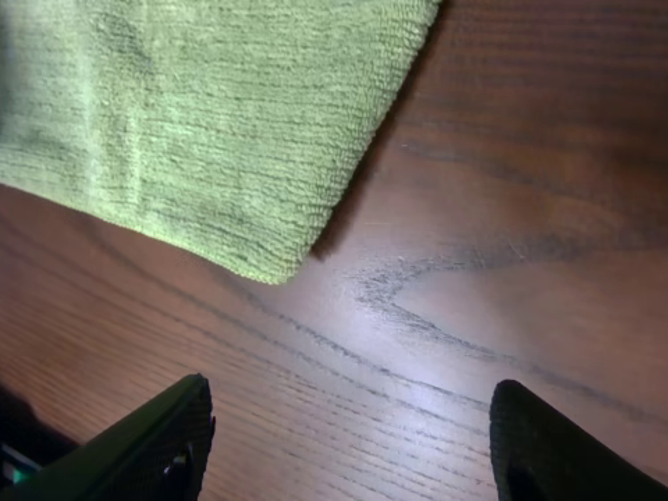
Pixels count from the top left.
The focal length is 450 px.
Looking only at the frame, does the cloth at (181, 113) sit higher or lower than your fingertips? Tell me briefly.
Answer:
In the frame, the cloth at (181, 113) appears higher than the fingertips.
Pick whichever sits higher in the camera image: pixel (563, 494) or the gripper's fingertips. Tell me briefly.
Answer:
The gripper's fingertips are higher in the camera image.
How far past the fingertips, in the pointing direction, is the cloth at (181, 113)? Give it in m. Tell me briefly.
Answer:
That'd be 0.137 m.
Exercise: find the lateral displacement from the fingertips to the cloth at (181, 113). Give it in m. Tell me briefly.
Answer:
About 0.076 m to the left.
